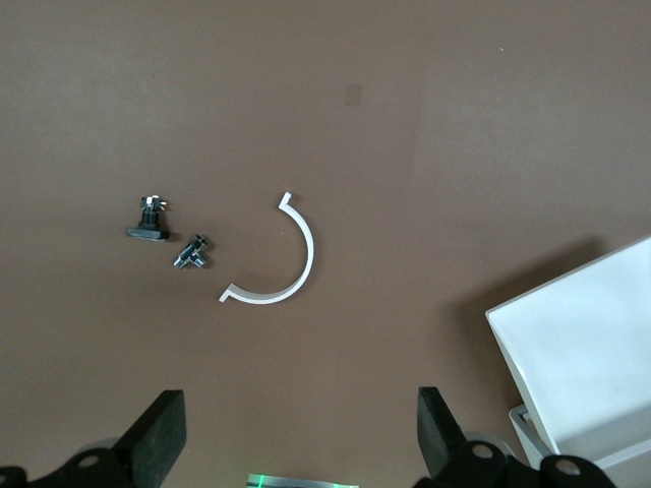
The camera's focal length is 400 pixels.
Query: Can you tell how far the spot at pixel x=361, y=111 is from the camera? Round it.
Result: Around 0.56 meters.
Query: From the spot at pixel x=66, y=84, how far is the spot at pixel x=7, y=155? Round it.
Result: Around 0.14 meters.
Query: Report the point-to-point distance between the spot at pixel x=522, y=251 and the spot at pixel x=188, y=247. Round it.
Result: Around 0.50 meters.
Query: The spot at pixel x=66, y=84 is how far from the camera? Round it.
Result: Around 0.55 meters.
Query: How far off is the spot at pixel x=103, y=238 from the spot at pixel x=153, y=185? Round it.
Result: Around 0.11 meters.
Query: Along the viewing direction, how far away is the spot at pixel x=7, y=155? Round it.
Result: Around 0.57 meters.
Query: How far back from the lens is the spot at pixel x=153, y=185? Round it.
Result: Around 0.58 meters.
